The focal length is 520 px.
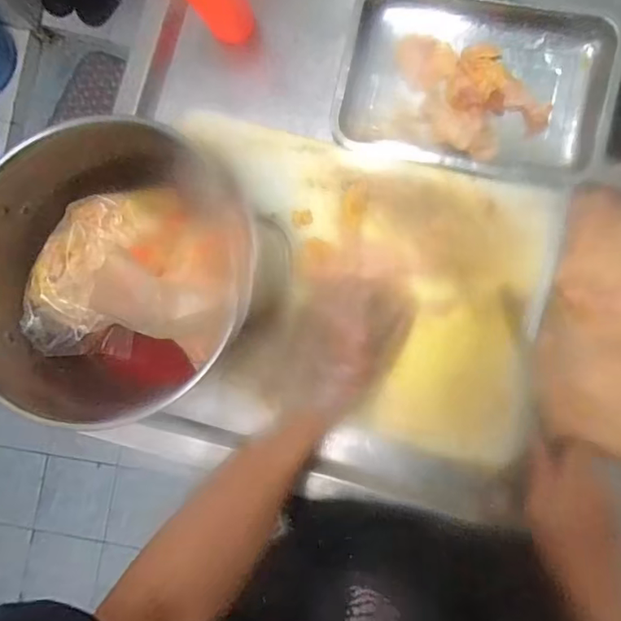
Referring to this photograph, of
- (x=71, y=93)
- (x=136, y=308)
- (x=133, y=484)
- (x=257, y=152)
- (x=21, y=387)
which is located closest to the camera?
(x=136, y=308)

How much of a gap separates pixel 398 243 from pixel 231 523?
1.058ft

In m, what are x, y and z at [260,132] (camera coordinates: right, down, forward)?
(-0.055, -0.197, 0.569)

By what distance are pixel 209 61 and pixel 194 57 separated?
0.017 m

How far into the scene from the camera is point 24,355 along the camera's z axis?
0.501 m

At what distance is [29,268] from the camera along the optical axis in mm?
518

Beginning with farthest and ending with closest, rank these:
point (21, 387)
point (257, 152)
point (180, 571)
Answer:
point (257, 152) > point (21, 387) > point (180, 571)

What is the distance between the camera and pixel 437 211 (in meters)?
0.558

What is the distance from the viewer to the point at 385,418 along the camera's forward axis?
55.7cm

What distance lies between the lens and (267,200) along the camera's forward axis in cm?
58.3

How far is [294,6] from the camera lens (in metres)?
0.603

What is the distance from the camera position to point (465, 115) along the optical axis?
22.24 inches

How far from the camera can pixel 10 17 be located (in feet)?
4.628

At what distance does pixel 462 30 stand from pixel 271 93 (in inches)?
9.32

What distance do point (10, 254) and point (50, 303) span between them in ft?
0.185

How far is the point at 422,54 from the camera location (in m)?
0.575

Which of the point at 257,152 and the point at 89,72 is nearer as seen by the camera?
the point at 257,152

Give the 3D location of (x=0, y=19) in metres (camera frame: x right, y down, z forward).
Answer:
(-0.807, -0.765, 1.391)

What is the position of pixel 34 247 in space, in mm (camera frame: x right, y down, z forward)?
(-265, -62, 521)

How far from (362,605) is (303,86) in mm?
525

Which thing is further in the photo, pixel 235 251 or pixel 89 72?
pixel 89 72

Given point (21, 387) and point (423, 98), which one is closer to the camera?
point (21, 387)

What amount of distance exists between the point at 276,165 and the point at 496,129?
25.3cm
